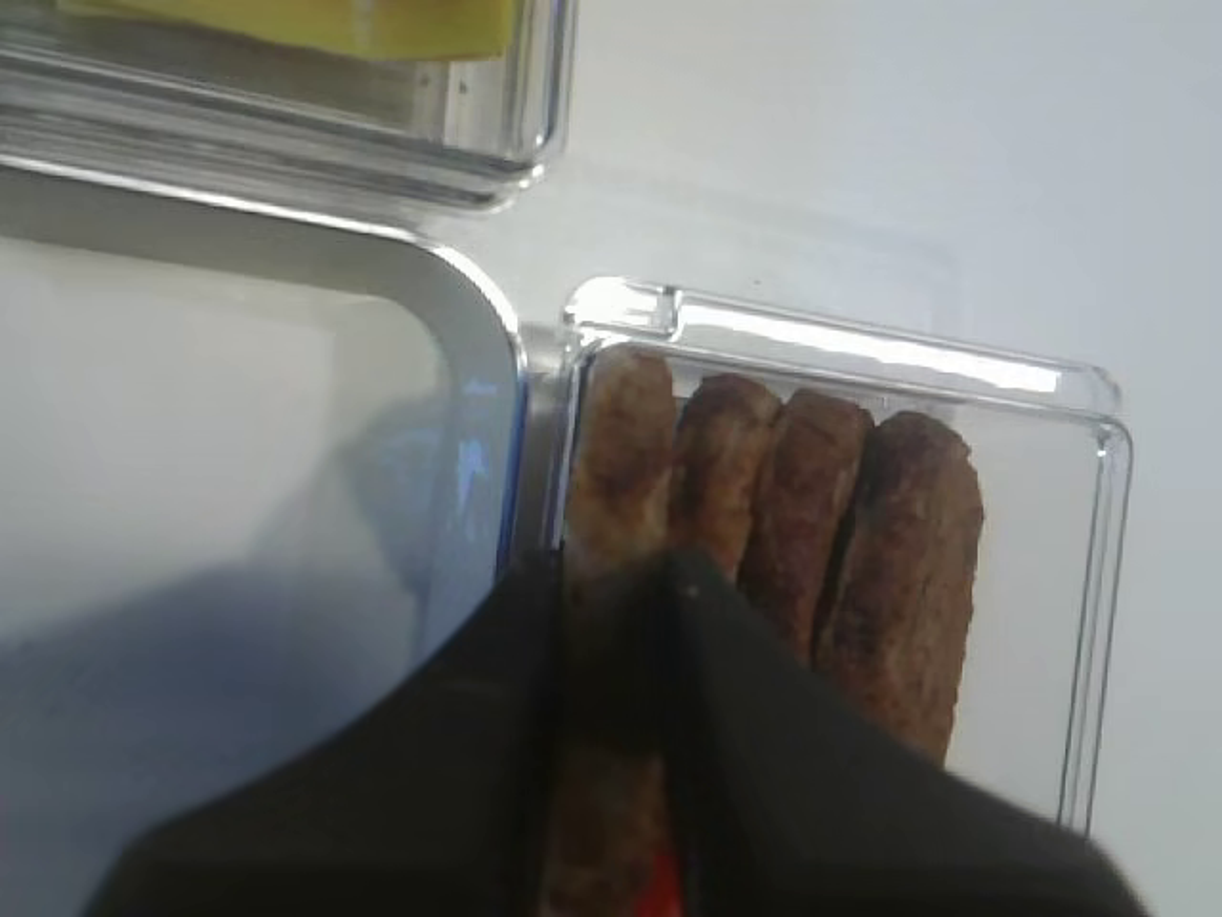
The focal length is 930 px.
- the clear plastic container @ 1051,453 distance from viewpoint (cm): 27.2
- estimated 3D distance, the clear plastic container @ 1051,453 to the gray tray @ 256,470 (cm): 21.6
